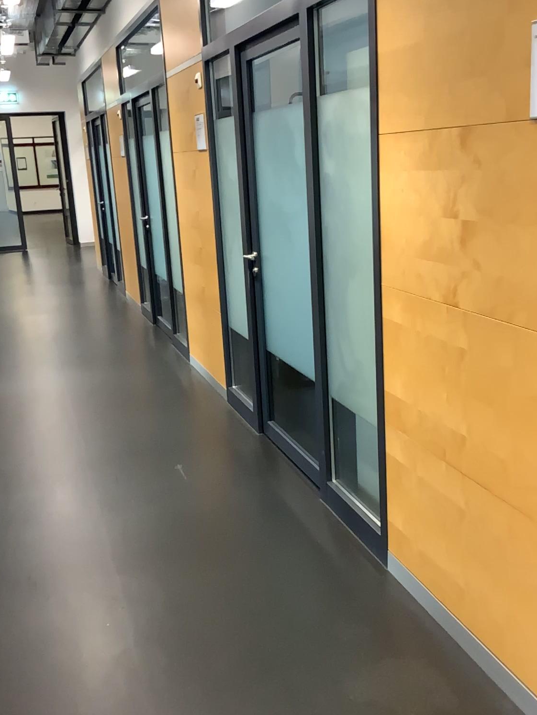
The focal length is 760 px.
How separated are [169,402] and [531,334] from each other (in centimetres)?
318

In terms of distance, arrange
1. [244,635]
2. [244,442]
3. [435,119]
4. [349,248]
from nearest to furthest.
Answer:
[435,119]
[244,635]
[349,248]
[244,442]

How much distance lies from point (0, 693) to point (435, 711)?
1254 millimetres

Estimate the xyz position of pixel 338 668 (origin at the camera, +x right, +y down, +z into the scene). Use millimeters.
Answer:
(209, 930, 2323)

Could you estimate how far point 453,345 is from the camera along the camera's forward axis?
2.22 m

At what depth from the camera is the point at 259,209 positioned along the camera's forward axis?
12.7ft

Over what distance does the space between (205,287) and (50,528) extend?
2144 millimetres

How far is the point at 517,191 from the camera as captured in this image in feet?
5.97

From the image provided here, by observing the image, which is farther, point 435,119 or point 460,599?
point 460,599

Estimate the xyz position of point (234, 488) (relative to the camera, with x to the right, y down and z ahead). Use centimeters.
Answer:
(-16, 61, 358)

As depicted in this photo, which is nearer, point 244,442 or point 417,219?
point 417,219

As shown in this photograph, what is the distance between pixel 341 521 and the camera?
319 cm

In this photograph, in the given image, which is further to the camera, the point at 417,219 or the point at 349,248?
the point at 349,248

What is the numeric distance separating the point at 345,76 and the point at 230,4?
4.17 ft

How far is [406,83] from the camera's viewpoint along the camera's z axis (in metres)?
2.24

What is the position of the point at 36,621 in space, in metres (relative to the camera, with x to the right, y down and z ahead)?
(-0.78, 0.89, 2.63)

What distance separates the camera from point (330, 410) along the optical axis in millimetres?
3927

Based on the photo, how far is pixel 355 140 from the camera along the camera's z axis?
9.48ft

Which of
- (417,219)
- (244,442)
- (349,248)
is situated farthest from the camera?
(244,442)

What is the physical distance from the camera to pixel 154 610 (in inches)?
105

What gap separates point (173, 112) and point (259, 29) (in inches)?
61.7

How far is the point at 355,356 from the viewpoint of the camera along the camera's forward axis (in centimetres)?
303

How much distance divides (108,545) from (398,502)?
1189 mm
